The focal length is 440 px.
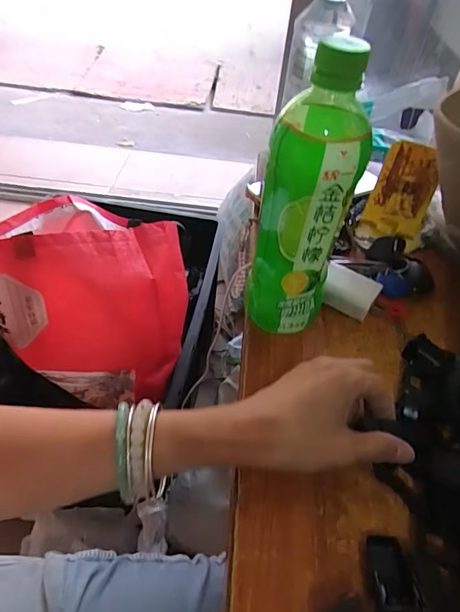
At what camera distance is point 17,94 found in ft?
7.129

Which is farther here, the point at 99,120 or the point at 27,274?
the point at 99,120

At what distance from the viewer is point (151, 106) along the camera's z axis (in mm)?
2180

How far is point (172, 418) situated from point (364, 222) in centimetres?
30.8

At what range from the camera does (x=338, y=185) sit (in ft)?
0.877

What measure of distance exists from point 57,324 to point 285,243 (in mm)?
403

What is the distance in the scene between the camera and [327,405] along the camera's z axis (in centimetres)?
25.3

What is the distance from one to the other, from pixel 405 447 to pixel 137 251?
1.549ft

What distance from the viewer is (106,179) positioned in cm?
159.3

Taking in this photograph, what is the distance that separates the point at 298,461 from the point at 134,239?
0.470 m

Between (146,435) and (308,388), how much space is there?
0.101m

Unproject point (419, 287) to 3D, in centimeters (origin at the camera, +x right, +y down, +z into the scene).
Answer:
(18.2, -1.8, 42.2)

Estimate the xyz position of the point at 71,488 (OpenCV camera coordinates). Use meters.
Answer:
(-0.098, 0.113, 0.272)

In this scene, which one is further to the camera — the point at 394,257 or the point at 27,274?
the point at 27,274

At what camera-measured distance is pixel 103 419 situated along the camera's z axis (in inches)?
10.96

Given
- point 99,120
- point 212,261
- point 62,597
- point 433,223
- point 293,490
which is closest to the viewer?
point 293,490

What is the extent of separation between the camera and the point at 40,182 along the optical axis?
5.157 ft

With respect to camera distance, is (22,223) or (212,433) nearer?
(212,433)

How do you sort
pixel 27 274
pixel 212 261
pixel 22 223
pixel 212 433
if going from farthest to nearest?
pixel 212 261
pixel 22 223
pixel 27 274
pixel 212 433

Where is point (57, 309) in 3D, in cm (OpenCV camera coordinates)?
(-23.0, 0.4, 58.5)

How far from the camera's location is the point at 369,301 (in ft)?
1.239

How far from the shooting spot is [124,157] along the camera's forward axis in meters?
1.687

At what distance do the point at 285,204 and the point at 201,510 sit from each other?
0.641 meters
